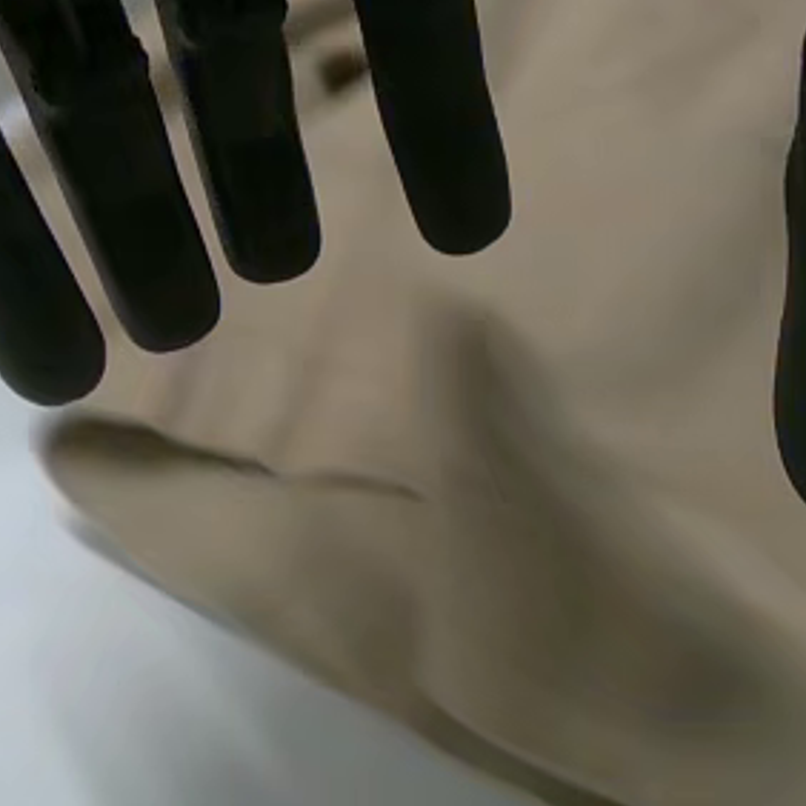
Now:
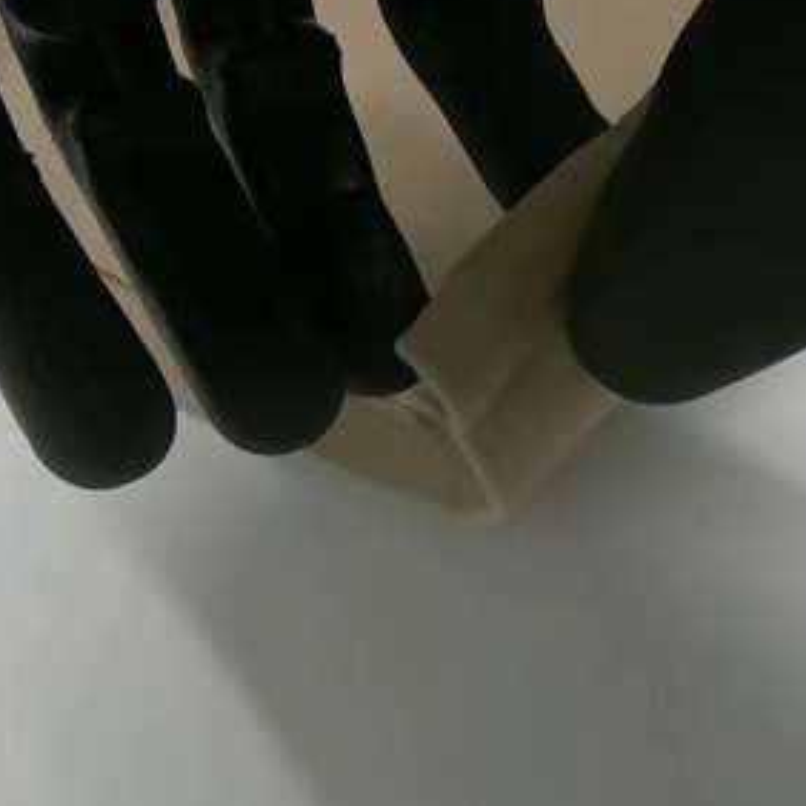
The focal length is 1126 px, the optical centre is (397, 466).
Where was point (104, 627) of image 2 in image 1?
out of view
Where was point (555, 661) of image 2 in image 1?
out of view
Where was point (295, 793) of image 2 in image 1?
out of view
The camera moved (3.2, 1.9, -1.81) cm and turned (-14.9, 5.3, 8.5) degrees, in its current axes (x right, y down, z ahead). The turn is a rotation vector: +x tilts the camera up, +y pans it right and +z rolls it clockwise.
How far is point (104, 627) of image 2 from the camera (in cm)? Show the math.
Match in image 1: out of view, so can't triangulate
Depth ~ 20.5 cm
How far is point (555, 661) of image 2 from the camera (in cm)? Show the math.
Match in image 1: out of view, so can't triangulate
Depth ~ 16.9 cm
